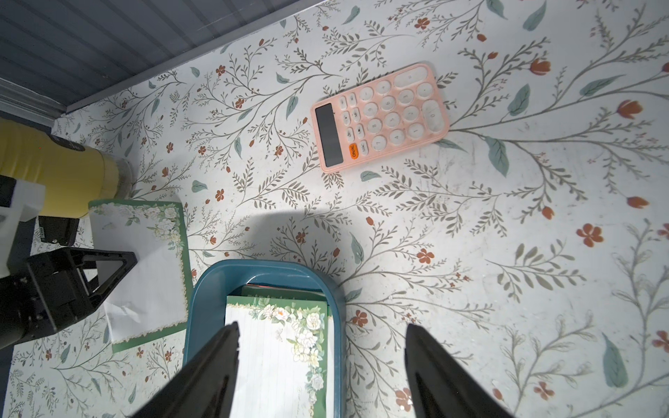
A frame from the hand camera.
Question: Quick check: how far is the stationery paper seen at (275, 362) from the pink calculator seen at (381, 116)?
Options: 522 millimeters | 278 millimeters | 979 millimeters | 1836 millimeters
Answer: 278 millimeters

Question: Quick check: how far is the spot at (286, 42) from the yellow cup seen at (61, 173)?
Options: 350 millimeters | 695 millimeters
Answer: 350 millimeters

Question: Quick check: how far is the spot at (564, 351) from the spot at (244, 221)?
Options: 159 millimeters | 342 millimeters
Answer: 342 millimeters

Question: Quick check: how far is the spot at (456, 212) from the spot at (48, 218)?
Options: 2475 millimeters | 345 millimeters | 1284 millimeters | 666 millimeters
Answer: 666 millimeters

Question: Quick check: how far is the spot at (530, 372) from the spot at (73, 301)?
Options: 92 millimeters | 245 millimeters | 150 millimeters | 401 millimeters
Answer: 401 millimeters

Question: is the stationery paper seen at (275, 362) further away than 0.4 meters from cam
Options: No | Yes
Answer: No

